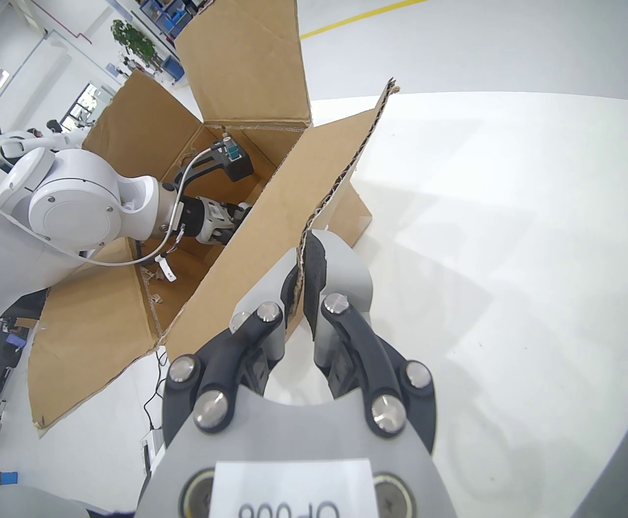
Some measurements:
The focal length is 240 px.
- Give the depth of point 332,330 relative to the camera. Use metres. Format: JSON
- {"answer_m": 0.082}
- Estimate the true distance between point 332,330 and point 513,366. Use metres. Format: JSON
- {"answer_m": 0.203}
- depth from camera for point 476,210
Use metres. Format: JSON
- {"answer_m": 0.247}
